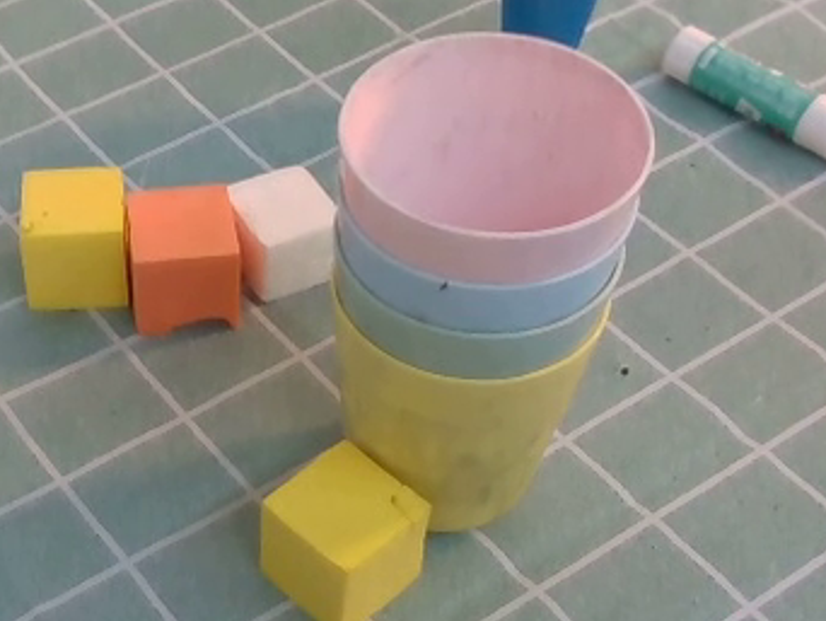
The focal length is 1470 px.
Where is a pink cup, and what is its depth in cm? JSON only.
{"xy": [496, 148], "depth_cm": 40.6}
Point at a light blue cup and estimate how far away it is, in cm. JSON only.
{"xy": [438, 300], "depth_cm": 37.3}
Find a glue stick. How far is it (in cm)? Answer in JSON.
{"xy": [812, 119], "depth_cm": 57.3}
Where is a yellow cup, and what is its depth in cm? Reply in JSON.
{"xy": [464, 440], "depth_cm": 41.4}
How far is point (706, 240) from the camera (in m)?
0.56
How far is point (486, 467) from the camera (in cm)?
42.8
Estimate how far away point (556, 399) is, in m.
0.41
